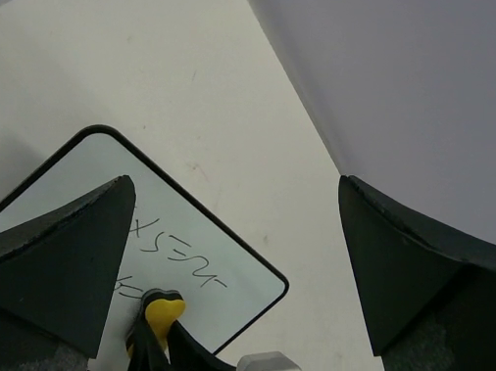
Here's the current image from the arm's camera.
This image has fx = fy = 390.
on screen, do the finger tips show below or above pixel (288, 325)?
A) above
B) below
A
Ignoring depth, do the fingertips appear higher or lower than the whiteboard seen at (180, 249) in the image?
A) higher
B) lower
A
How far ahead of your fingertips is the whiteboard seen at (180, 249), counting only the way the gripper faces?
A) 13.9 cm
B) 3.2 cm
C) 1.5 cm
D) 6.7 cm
D
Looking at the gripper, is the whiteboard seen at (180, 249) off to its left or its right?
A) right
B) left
B
